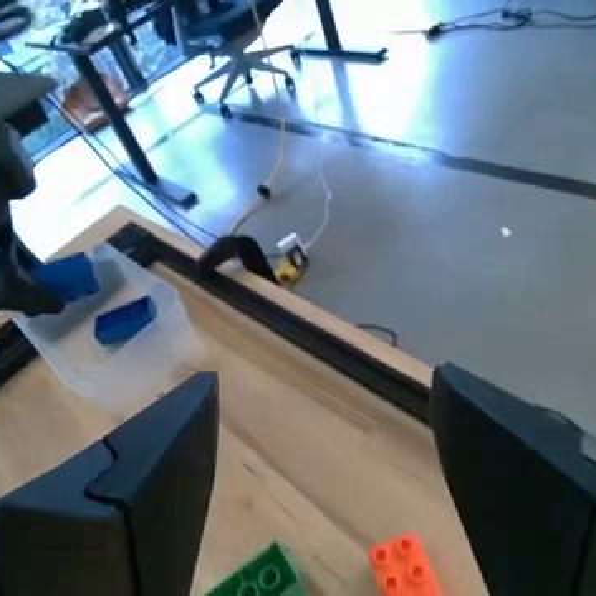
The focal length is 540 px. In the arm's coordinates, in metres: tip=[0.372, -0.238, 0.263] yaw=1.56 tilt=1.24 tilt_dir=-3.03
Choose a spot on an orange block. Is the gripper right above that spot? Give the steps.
Orange block: pixel (404, 571)
Spot straight below the gripper: below the image
Error right in the image ≈ -0.020 m
Error up in the image ≈ 0.062 m
Image right, in the arm's axes = (cos(yaw), sin(yaw)) = (cos(1.56), sin(1.56)) = (0.011, 1.000)
Image up, in the arm's axes = (-sin(yaw), cos(yaw)) = (-1.000, 0.011)
Move = error right × image right + error up × image up = -0.020 × (0.011, 1.000) + 0.062 × (-1.000, 0.011) = (-0.062, -0.019) m
New position = tip + move = (0.372, -0.238) + (-0.062, -0.019) = (0.310, -0.257) m
Distance to move = √((-0.062)² + (-0.019)²) = 0.065 m
Lined up (within 0.02 m)? 0.065 ≥ 0.02, so no
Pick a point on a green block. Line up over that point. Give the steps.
Green block: pixel (267, 568)
Spot straight below the gripper: below the image
Error right in the image ≈ -0.105 m
Error up in the image ≈ 0.074 m
Image right, in the arm's axes = (cos(yaw), sin(yaw)) = (cos(1.56), sin(1.56)) = (0.011, 1.000)
Image up, in the arm's axes = (-sin(yaw), cos(yaw)) = (-1.000, 0.011)
Move = error right × image right + error up × image up = -0.105 × (0.011, 1.000) + 0.074 × (-1.000, 0.011) = (-0.075, -0.104) m
New position = tip + move = (0.372, -0.238) + (-0.075, -0.104) = (0.297, -0.342) m
Distance to move = √((-0.075)² + (-0.104)²) = 0.128 m
Lined up to begin with (within 0.02 m)? 0.128 ≥ 0.02, so no
